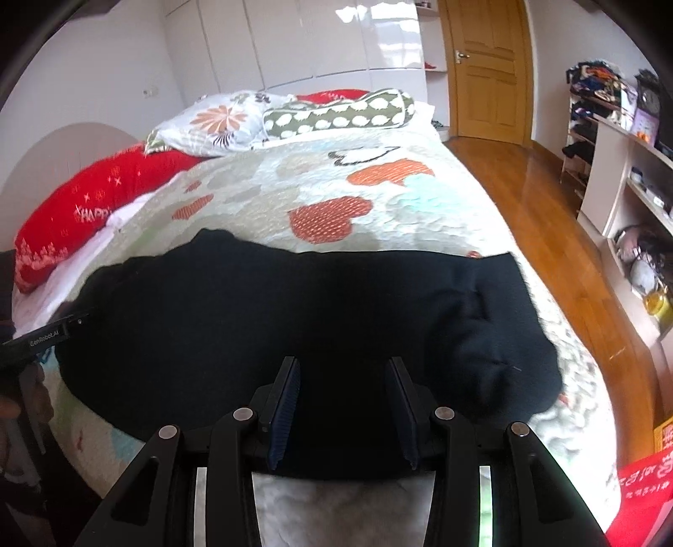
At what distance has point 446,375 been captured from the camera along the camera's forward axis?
11.7 centimetres

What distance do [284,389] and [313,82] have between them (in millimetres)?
2251

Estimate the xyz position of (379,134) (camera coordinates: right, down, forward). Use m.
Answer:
(0.091, -0.362, 0.486)

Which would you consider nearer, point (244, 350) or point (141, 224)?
point (244, 350)

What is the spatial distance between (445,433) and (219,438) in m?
0.067

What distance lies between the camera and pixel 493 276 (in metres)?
0.137

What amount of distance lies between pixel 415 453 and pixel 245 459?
0.163 feet

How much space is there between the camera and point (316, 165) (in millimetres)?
391

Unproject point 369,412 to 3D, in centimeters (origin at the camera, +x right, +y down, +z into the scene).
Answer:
(1.6, 5.6, 11.9)

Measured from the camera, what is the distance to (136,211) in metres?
0.519

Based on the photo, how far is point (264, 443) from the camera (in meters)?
0.068

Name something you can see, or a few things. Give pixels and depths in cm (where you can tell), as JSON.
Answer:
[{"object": "dotted bolster", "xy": [336, 113], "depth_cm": 54.5}, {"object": "pants", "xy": [294, 316], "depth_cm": 16.6}, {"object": "red bolster", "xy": [84, 210]}, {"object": "floral pillow", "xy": [219, 122], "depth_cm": 60.8}]

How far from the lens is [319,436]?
0.115 metres

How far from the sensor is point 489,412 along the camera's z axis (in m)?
0.092

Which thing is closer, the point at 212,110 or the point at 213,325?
the point at 213,325

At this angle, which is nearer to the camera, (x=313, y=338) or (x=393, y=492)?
(x=393, y=492)

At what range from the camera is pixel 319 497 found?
0.100 m

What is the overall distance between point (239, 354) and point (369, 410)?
0.288 ft
